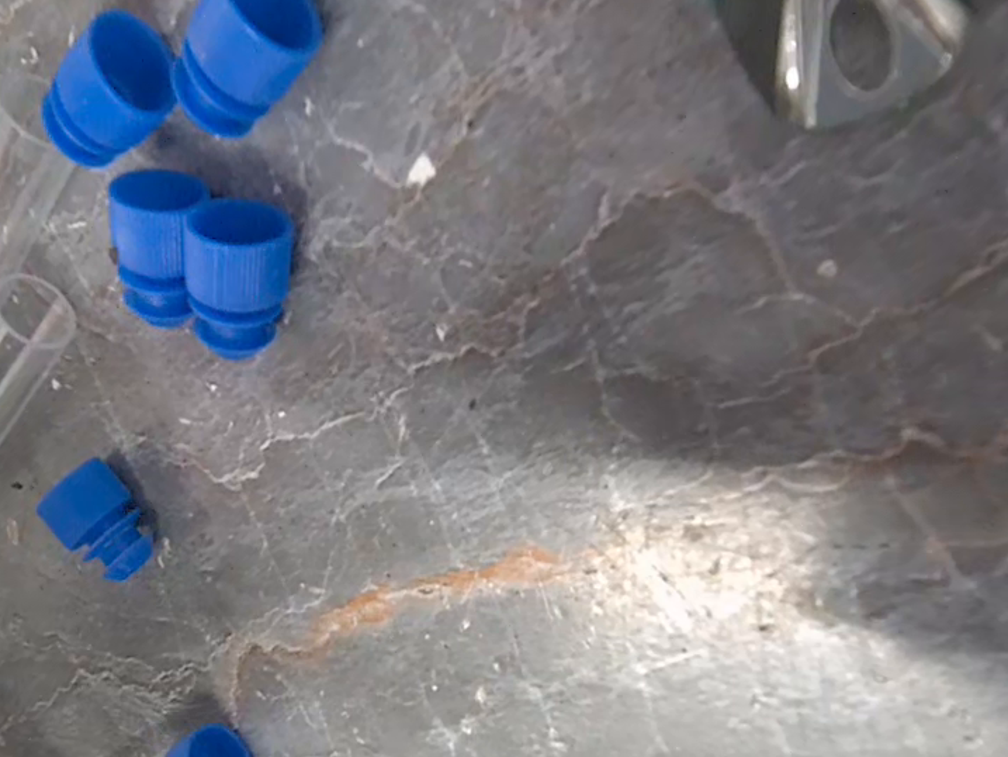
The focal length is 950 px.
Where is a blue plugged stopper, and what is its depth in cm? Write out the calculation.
Position in the image: (108, 100)
Edges: (64, 152), (157, 32)
Size in pixels = sqrt((157 - 64)^2 + (152 - 32)^2) = 152 px
Physical size: about 2.2 cm
Depth = focal length * physical size / size in pixels = 950 * 2.2 / 152 = 13.8 cm
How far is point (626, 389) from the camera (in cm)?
12.7
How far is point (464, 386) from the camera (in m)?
0.140
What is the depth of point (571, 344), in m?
0.129
